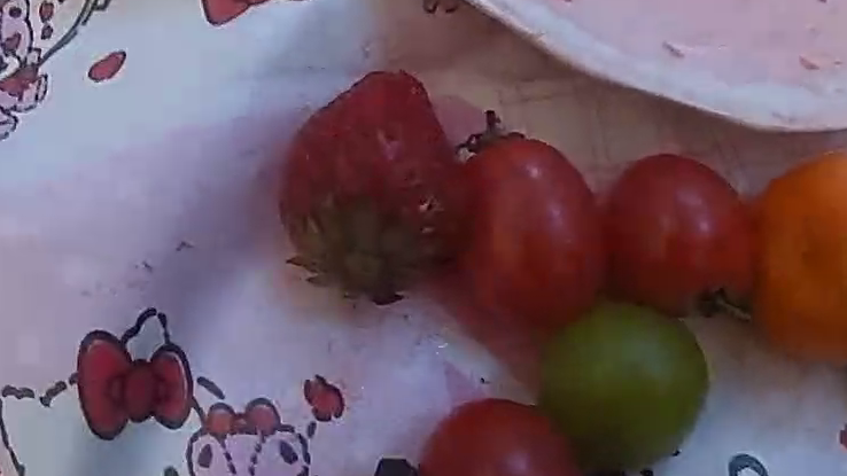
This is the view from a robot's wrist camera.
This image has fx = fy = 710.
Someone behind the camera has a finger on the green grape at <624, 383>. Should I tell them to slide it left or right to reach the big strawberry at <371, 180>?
Left
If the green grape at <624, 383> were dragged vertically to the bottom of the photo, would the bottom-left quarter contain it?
No
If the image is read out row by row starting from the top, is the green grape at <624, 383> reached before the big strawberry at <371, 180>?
No
